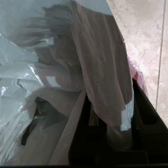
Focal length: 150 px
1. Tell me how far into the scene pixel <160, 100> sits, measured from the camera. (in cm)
31.0
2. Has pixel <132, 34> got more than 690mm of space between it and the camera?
Nope
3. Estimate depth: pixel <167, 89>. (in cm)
30.5
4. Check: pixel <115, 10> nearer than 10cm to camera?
Nope
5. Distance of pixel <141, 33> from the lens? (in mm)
286
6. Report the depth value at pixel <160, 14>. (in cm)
28.0
